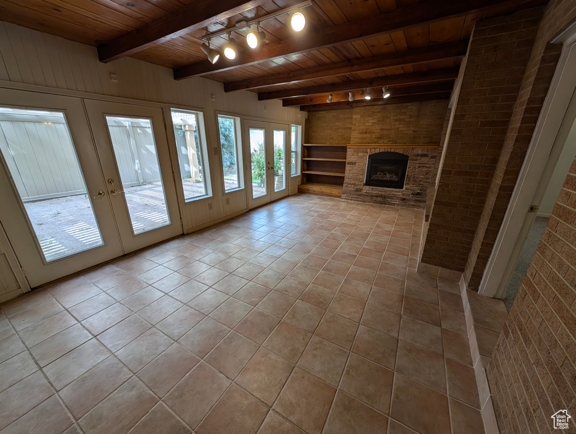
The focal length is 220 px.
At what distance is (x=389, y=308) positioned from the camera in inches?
84.5

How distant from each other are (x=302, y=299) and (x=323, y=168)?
218 inches

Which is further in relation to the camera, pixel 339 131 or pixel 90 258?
pixel 339 131

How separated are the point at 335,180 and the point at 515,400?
638 centimetres

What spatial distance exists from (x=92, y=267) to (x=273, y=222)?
9.28ft

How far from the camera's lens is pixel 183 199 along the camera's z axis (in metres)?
3.76

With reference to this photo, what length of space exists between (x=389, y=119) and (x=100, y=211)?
6229mm

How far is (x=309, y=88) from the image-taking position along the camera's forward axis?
4.38 metres

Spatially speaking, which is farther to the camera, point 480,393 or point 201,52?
point 201,52

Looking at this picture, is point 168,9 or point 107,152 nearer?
point 168,9

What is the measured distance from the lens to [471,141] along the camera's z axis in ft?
7.04

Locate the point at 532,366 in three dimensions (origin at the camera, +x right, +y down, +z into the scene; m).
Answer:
(1.09, 0.67, 0.97)

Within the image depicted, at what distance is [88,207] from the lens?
2711mm

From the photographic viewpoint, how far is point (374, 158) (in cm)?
576

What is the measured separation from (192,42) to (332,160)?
4635mm

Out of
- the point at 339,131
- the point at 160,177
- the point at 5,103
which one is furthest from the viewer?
the point at 339,131

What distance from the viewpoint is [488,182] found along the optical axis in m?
2.17

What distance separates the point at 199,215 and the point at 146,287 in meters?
1.82

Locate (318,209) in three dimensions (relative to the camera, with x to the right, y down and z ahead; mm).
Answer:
(747, -189, 5359)

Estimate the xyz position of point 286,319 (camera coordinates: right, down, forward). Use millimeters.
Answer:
(-13, 948, 2004)

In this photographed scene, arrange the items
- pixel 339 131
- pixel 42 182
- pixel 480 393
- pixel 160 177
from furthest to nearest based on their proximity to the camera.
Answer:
pixel 339 131 → pixel 160 177 → pixel 42 182 → pixel 480 393

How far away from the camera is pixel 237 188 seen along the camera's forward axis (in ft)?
16.0

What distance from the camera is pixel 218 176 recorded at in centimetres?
429
